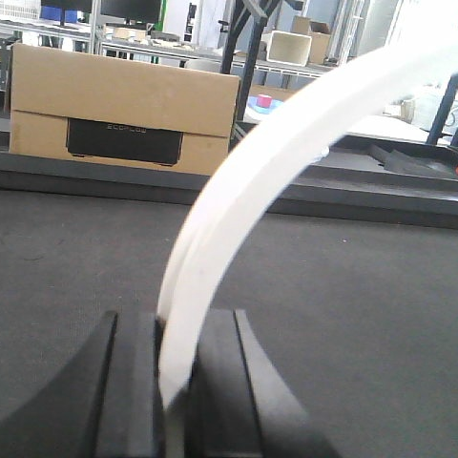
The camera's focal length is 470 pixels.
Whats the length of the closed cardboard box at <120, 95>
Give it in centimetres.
Maybe 44.6 centimetres.
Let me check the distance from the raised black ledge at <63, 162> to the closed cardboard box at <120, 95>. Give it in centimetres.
17.5 centimetres
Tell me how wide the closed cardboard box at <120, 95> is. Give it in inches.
Somewhere near 8.1 inches.
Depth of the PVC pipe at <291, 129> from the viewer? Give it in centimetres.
That's 8.6 centimetres.
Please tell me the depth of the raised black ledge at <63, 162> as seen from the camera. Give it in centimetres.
I'd estimate 93.6 centimetres.
